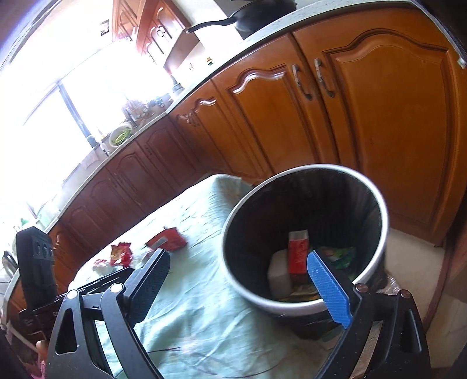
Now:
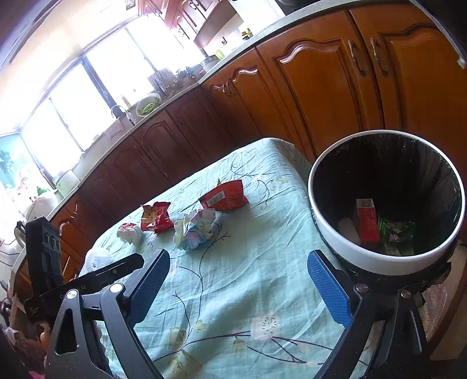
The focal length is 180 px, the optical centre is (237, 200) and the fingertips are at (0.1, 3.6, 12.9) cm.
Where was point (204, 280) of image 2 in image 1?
[153, 308]
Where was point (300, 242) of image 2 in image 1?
[216, 281]
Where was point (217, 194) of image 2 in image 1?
[159, 239]
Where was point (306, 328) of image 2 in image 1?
[215, 348]
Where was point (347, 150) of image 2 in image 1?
[270, 191]
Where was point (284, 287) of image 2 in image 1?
[201, 316]
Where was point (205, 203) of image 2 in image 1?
[150, 247]
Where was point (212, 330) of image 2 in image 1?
[156, 345]
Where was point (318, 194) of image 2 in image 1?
[240, 237]
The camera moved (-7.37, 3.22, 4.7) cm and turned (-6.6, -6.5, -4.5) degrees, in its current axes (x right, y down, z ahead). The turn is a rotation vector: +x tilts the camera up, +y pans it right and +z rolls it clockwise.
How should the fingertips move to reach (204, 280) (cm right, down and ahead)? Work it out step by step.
Same point in image 1: (153, 308)
Lens distortion: too large to triangulate
Estimated depth ≈ 20.4 cm
Right of the camera ≈ -4.1 cm
Down from the camera ≈ 9.9 cm
From the fingertips = (right, down, depth) − fingertips = (-4.1, 9.9, 20.4) − (0.1, 3.6, 12.9) = (-4.2, 6.3, 7.5) cm
Would the fingertips close on that exact spot? no
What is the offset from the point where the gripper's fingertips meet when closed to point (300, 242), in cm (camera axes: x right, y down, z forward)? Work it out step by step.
Same point in image 1: (216, 281)
Lens distortion: too large to triangulate
Estimated depth ≈ 17.5 cm
Right of the camera ≈ 6.6 cm
Down from the camera ≈ 4.4 cm
From the fingertips = (right, down, depth) − fingertips = (6.6, 4.4, 17.5) − (0.1, 3.6, 12.9) = (6.5, 0.8, 4.6) cm
Would the fingertips close on that exact spot? no
